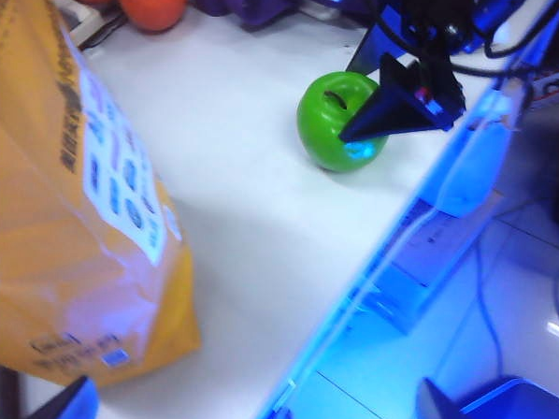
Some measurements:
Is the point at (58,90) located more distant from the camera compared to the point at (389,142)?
no
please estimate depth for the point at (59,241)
17 cm
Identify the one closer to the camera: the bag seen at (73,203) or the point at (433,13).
the bag seen at (73,203)
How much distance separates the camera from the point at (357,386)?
101 cm
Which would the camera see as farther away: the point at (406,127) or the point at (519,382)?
the point at (519,382)
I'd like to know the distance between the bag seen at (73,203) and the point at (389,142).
30 cm
